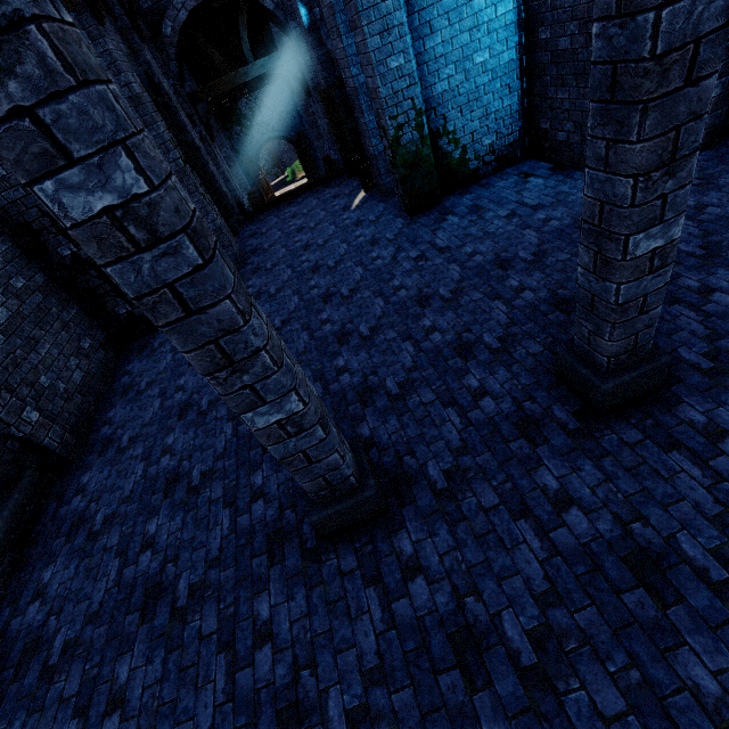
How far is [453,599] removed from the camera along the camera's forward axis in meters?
3.06

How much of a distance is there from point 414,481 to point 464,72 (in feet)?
27.2

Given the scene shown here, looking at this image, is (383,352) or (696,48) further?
(383,352)

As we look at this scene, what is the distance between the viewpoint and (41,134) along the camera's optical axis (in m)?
1.47

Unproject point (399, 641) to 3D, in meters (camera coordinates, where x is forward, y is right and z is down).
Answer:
(2.98, 0.28, 2.27)

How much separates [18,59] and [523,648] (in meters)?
4.26

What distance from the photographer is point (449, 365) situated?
195 inches

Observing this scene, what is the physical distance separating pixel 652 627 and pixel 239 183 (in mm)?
23415

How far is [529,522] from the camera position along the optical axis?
328 cm

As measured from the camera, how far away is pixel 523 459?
12.1 feet

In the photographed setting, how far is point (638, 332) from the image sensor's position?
3.21 meters

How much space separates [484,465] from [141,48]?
13.6m

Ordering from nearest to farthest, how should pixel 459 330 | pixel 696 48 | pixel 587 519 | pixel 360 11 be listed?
1. pixel 696 48
2. pixel 587 519
3. pixel 459 330
4. pixel 360 11

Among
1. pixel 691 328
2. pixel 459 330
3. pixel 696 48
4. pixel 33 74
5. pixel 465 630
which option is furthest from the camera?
pixel 459 330

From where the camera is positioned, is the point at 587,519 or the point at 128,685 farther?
the point at 128,685

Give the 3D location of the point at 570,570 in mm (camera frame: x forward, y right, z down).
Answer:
(2938, 1657, 1657)

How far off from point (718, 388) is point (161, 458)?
275 inches

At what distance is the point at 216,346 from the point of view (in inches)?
87.9

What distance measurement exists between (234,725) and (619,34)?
5.42m

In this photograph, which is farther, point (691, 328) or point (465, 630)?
point (691, 328)

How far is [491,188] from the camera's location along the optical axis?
28.0 ft

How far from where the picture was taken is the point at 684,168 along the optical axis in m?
2.34

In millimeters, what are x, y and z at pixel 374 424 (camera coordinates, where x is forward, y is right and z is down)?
(4672, 124, 766)
